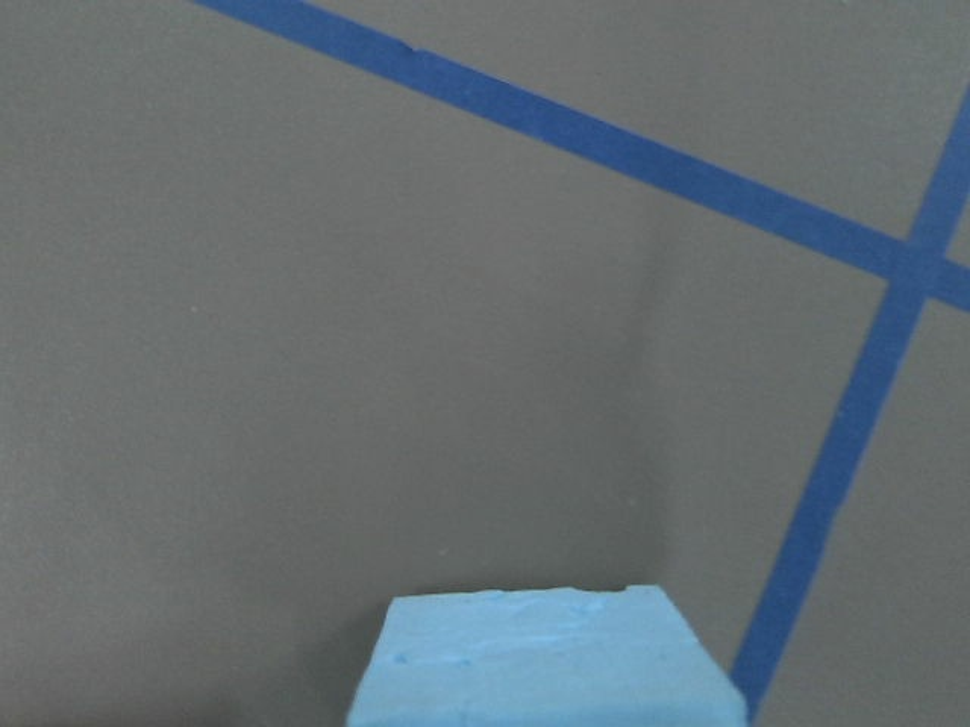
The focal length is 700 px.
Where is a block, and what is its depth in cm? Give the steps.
Pixel: (561, 658)
Edges: (373, 656), (708, 656)
Span in the image = 708 - 373 = 335 px
Real span ≈ 6.5 cm
Depth = focal length × real span / span in the image = 700 × 6.5 / 335 = 13.6 cm
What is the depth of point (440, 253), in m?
0.174
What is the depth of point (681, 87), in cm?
17.6
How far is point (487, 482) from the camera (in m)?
0.173
